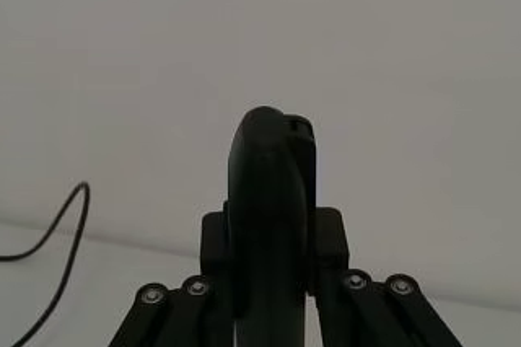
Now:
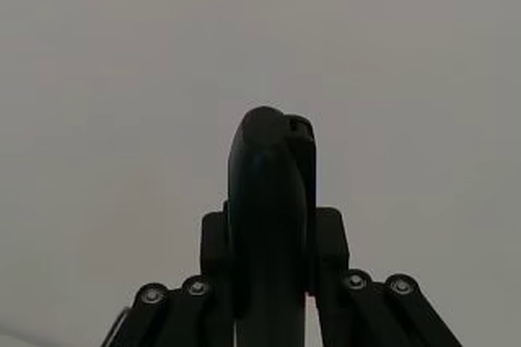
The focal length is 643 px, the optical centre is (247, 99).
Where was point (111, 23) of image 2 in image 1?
out of view
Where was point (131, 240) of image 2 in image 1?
[76, 96]
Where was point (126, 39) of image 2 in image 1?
out of view
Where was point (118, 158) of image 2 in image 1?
[53, 7]
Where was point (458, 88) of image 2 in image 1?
out of view
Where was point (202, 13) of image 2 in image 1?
out of view
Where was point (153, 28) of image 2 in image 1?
out of view
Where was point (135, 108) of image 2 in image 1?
out of view
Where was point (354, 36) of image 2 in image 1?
out of view
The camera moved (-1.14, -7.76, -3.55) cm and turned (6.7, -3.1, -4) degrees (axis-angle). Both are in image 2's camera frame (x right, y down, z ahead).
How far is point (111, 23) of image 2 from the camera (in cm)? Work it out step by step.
In image 1: out of view, so can't triangulate
Depth by eye ≈ 55.0 cm
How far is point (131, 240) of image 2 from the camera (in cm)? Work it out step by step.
In image 1: (76, 96)
Lens distortion: small
Without the rotation = (76, 96) rotated by (-6.7, 3.1, 4) degrees = (110, 160)
Disparity in y = 160 - 240 = -80 px
Pixels from centre = 160 - 99 = 61 px
Depth = (focal length · move down - pixels from centre · move ahead) / disparity = (643 · (-7.76) - 61 · (-3.55)) / (-80) = (-4989.68 - (-216.55)) / (-80) = -4773.13 / (-80) = 59.7 cm
